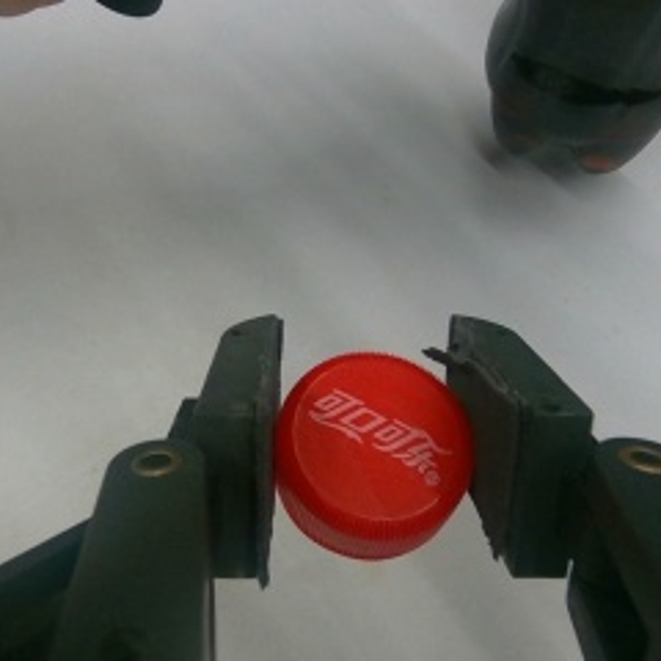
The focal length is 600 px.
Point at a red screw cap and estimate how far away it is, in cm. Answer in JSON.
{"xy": [370, 453], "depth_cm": 8.5}
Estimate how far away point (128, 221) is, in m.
0.212
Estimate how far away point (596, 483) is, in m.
0.068
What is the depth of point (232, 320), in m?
0.193
